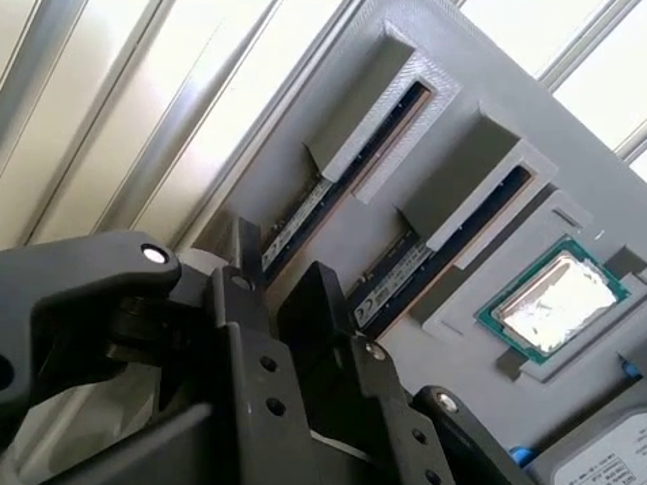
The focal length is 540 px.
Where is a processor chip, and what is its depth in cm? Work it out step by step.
Position in the image: (566, 291)
Edge pixels: (507, 342), (599, 264)
Apparent span = sqrt((599 - 507)^2 + (342 - 264)^2) = 121 px
Real span: about 3.7 cm
Distance = focal length * real span / apparent span = 540 * 3.7 / 121 = 16.5 cm
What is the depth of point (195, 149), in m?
0.153
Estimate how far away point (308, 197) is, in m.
0.149
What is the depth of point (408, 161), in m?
0.154
